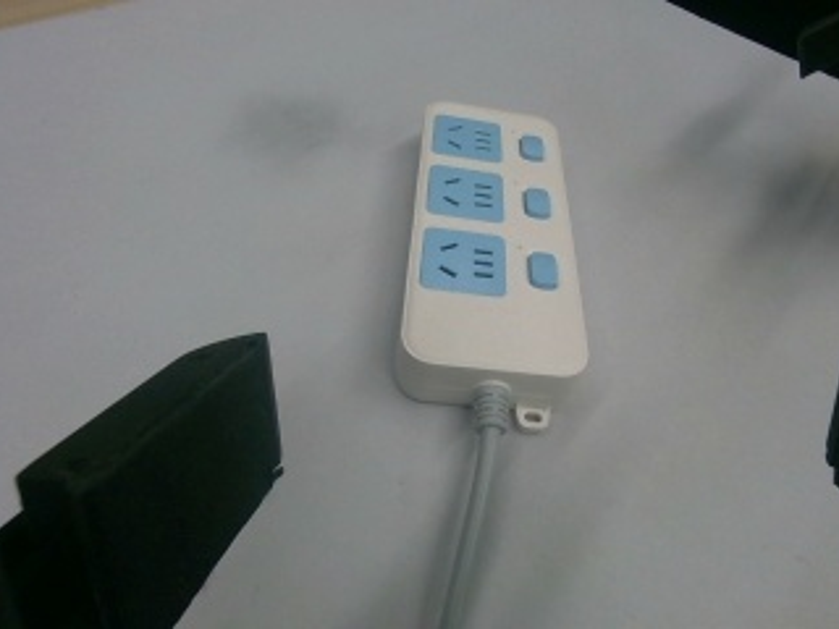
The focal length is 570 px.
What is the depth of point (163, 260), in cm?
23.9
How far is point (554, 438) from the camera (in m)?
0.222
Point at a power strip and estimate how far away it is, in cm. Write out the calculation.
Location: (491, 258)
Edges: (410, 257), (577, 277)
Span in the image = sqrt((577 - 410)^2 + (277 - 257)^2) = 168 px
Actual span: about 6.9 cm
Distance from the camera = focal length * actual span / span in the image = 570 * 6.9 / 168 = 23.4 cm
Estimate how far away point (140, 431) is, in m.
0.061
